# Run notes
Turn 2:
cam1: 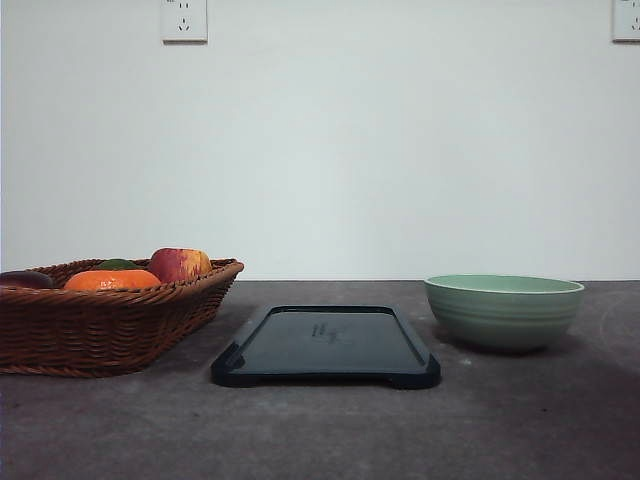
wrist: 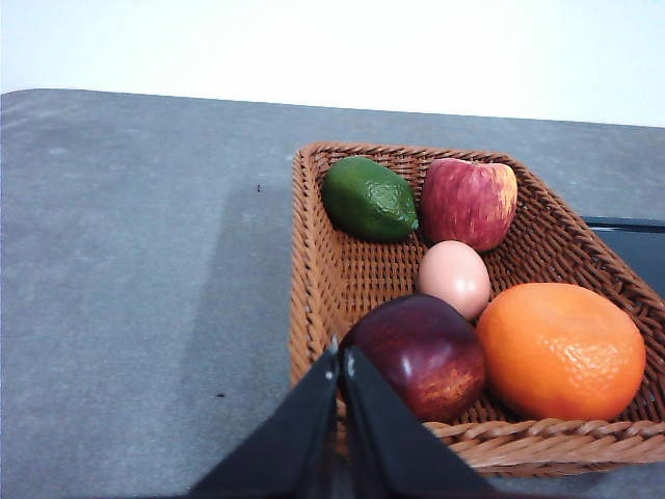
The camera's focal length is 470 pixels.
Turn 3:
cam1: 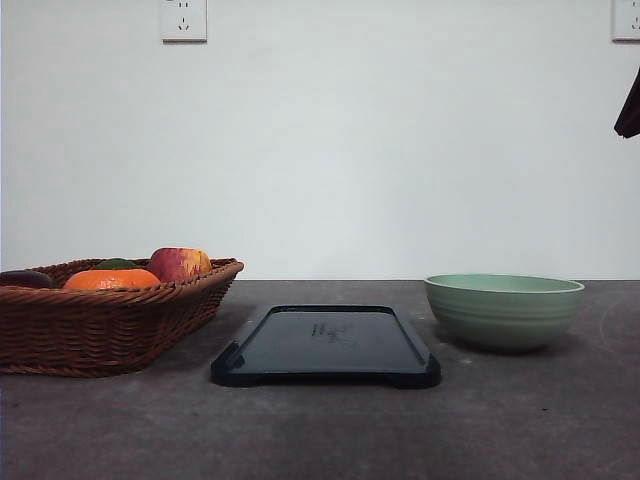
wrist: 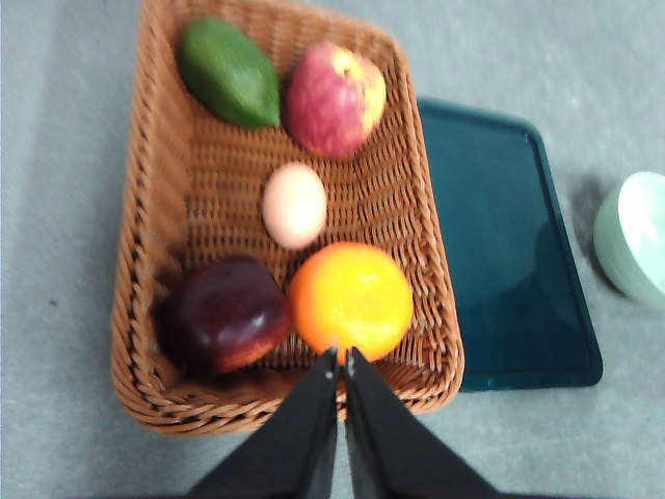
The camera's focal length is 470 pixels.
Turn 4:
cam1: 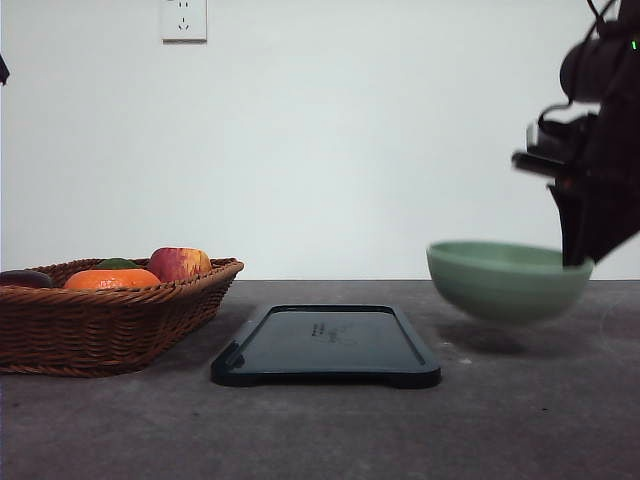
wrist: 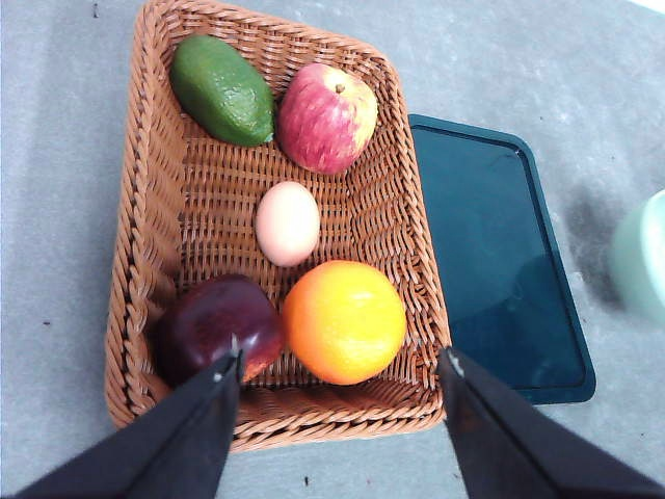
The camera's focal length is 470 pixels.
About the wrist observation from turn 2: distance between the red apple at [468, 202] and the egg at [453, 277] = 7.2 cm
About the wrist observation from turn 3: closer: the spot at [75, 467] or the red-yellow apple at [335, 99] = The spot at [75, 467]
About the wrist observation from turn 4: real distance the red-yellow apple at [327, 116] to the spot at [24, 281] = 21.2 cm
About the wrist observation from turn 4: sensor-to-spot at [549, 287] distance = 44.5 cm
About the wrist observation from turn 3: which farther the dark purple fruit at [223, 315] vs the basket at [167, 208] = The basket
